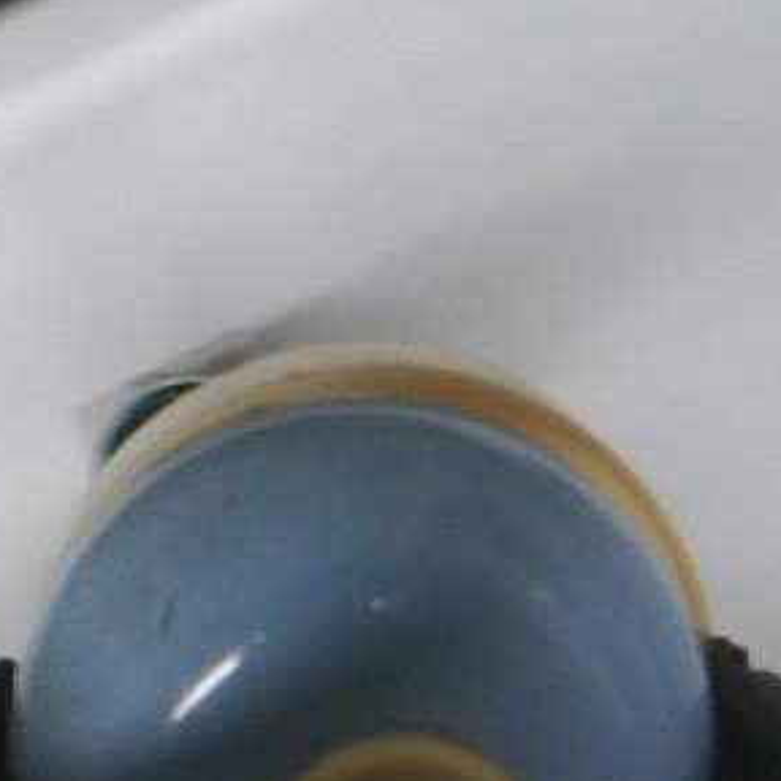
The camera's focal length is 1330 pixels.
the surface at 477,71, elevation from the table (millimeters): 0
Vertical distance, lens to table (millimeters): 254
